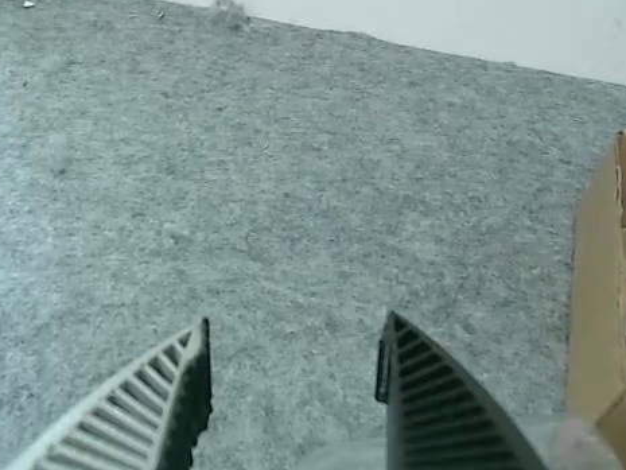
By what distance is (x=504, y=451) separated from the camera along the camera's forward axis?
0.298ft

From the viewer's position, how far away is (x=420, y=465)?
0.091 metres

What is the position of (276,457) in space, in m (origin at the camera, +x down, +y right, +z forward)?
(0.080, -0.013, 0.218)

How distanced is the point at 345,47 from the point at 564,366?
279 mm

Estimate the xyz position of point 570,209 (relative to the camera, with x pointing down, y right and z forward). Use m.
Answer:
(-0.014, 0.138, 0.335)

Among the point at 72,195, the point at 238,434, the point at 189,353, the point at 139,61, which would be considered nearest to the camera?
the point at 189,353

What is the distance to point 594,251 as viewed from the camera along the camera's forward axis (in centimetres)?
27.6

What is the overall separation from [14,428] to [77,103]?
22.0cm

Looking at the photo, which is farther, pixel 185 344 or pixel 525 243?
pixel 525 243

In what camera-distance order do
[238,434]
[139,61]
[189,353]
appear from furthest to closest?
[139,61], [238,434], [189,353]

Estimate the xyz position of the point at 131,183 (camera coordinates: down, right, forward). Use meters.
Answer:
(-0.027, -0.097, 0.320)

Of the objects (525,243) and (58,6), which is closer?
(525,243)

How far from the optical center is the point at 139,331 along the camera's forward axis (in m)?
0.251

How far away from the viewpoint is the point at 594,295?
0.832 feet

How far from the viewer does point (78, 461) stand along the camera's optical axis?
0.085 metres

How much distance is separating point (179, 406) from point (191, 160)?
0.835 ft

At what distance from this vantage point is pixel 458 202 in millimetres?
332

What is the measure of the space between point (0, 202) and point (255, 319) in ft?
0.493

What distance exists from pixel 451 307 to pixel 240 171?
0.445ft

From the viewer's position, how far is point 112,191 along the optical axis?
0.315 m

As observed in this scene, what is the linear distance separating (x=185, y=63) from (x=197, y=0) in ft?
0.302

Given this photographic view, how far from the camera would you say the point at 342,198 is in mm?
325

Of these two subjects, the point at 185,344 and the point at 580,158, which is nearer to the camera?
the point at 185,344
